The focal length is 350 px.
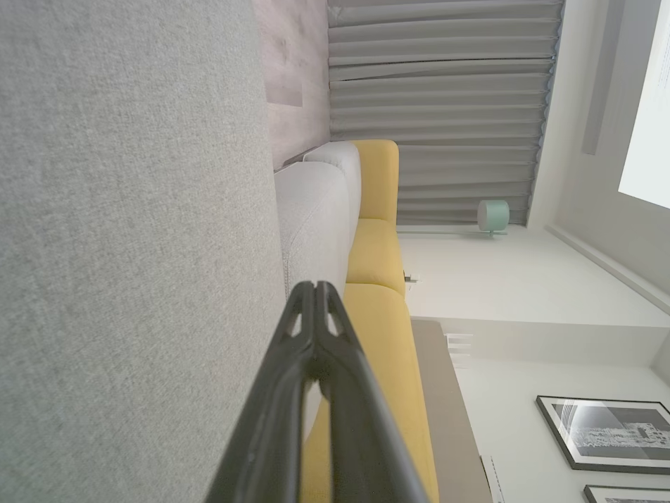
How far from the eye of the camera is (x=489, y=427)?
162.1 cm

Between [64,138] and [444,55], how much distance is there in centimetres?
374.0

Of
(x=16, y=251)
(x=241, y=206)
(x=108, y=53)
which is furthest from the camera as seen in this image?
(x=241, y=206)

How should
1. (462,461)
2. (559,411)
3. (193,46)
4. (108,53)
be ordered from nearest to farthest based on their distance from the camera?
(108,53) < (193,46) < (462,461) < (559,411)

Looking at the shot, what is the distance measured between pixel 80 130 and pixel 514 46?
12.815 feet

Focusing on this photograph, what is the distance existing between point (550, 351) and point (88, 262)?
2.408 m

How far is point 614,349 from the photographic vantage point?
78.25 inches

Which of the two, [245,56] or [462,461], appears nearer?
[245,56]

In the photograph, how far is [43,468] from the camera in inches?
4.16

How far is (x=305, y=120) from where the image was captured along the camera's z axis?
91.82 inches

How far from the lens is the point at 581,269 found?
104.90 inches

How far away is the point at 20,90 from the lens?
0.100 m

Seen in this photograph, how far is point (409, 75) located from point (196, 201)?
3.598 m

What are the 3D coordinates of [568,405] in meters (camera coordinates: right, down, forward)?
(1.166, 0.770, 1.717)

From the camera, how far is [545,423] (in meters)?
1.643

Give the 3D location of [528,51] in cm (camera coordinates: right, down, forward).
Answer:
(171.5, -178.4, 316.7)

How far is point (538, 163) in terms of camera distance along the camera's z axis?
3.441 metres

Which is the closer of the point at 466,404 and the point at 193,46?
the point at 193,46

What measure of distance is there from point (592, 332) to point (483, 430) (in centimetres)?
91.8

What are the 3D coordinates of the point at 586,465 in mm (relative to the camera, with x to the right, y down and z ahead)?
(1054, 895, 1409)

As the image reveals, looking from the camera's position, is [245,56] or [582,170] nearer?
[245,56]

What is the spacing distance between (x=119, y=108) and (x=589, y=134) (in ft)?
12.739

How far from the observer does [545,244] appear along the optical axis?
127.09 inches
